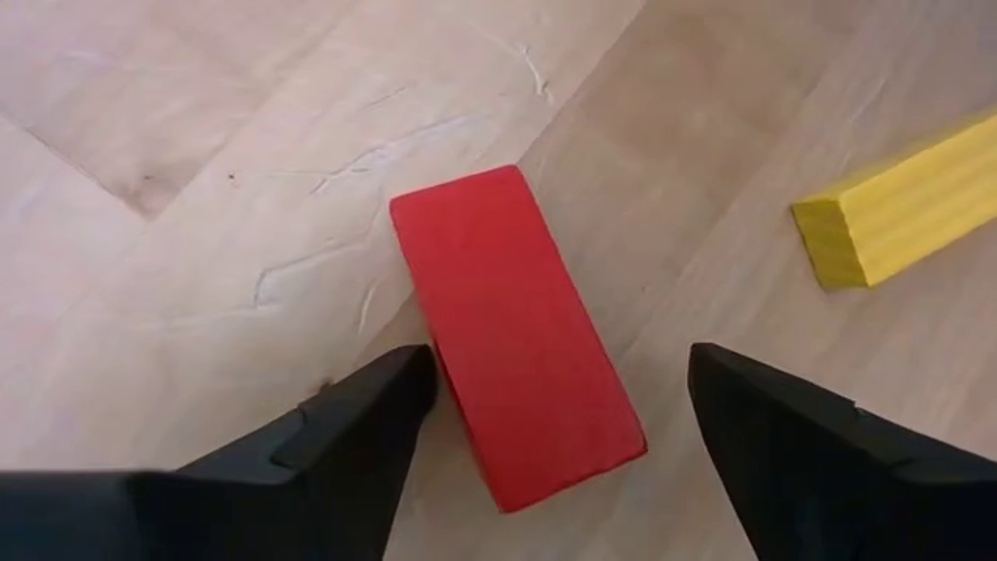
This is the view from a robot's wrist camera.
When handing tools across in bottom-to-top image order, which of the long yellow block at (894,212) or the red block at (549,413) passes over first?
the red block
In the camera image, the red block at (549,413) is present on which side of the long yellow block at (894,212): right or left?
left
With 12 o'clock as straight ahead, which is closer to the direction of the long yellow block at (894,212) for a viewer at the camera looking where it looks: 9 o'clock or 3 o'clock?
3 o'clock
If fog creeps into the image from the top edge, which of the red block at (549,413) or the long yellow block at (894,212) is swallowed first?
the long yellow block
